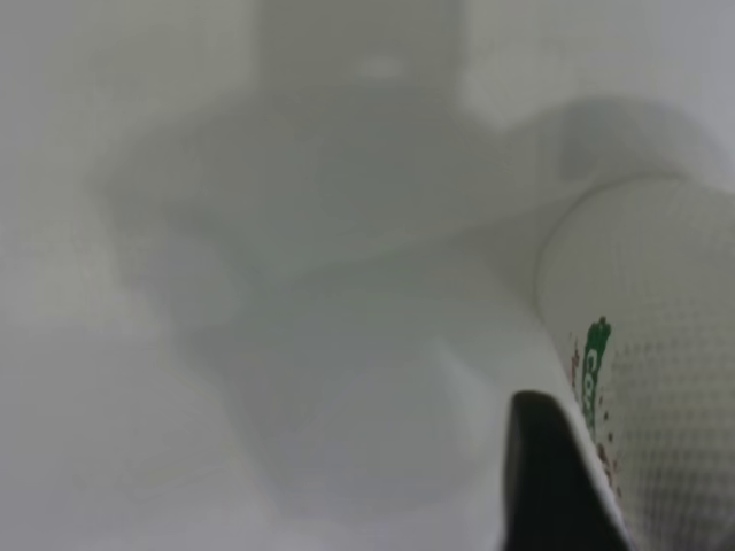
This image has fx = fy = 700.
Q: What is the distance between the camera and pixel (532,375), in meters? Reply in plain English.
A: The distance from the camera to pixel (532,375) comes out to 0.229 m.
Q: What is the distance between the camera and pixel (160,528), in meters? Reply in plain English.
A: The distance from the camera to pixel (160,528) comes out to 0.239 m.
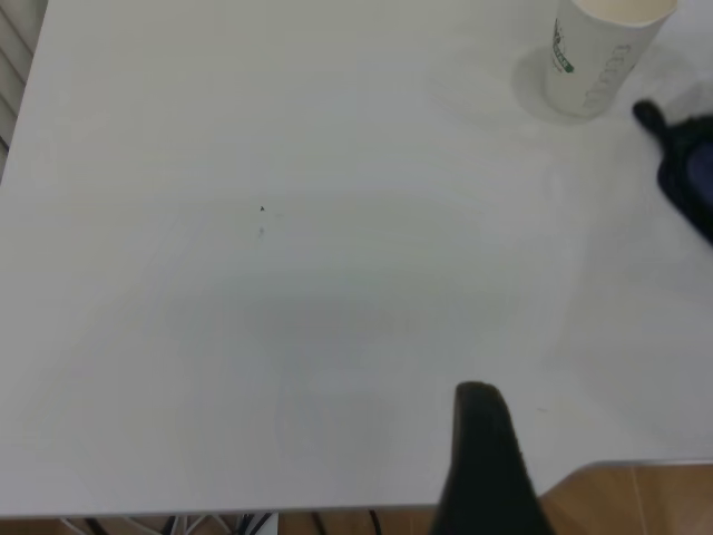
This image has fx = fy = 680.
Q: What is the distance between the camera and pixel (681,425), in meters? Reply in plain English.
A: The distance from the camera to pixel (681,425) comes out to 0.473 m.
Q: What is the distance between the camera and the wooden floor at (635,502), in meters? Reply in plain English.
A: The distance from the camera to the wooden floor at (635,502) comes out to 1.207 m.
